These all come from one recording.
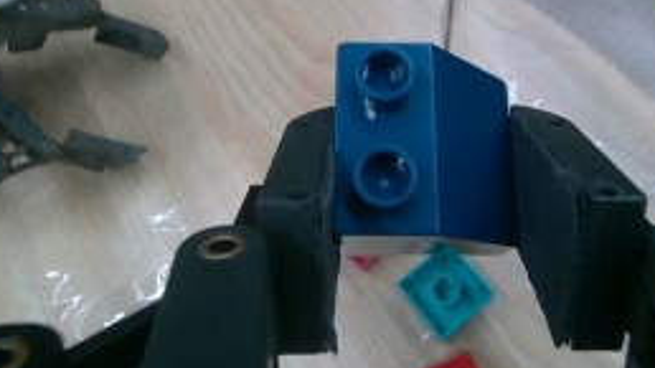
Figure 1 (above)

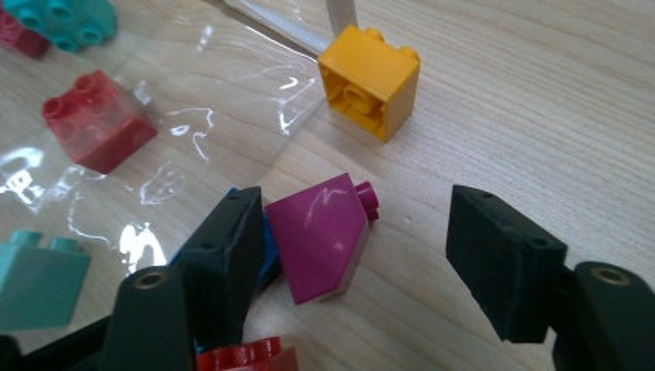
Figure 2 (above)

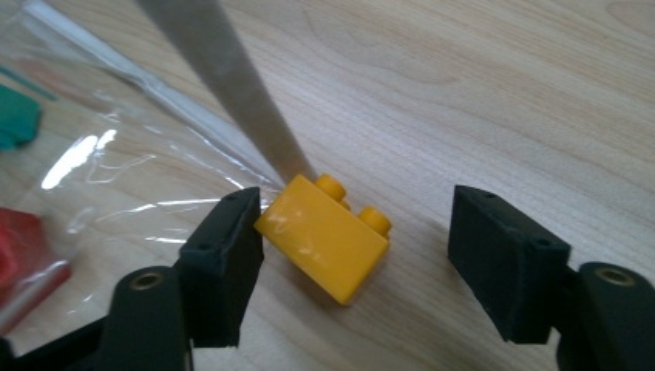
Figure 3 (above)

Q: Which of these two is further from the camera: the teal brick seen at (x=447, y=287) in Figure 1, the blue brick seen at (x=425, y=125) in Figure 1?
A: the teal brick
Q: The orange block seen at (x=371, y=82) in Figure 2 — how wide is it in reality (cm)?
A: 4.0 centimetres
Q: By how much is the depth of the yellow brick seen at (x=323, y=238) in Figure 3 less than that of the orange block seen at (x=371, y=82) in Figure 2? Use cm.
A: 2.7 centimetres
